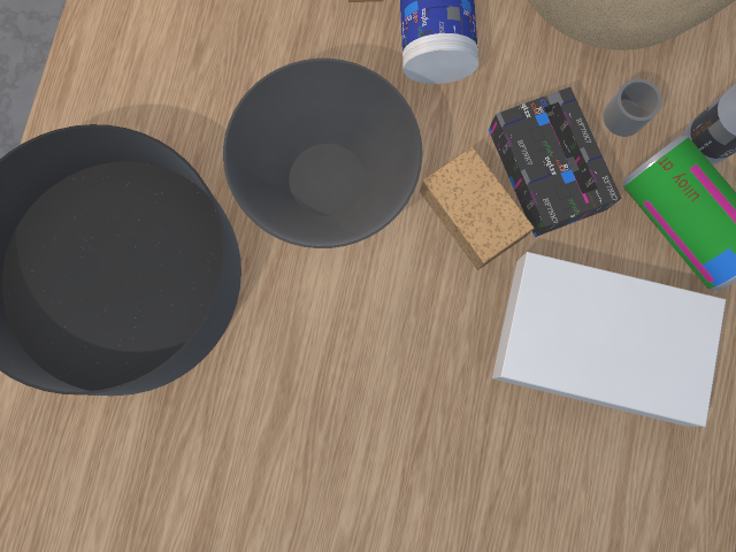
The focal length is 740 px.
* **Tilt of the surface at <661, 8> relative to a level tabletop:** 86 degrees
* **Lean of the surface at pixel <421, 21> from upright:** 57 degrees
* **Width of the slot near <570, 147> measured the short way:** 14 millimetres
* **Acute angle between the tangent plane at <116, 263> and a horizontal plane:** 0 degrees
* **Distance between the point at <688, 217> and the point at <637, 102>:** 133 millimetres
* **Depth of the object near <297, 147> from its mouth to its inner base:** 75 millimetres
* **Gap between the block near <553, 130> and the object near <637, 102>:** 31 millimetres
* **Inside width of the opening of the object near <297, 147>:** 154 millimetres
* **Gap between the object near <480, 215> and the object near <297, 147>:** 23 millimetres
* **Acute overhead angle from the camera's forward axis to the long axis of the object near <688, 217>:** 40 degrees
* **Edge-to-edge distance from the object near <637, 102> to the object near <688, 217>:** 27 millimetres
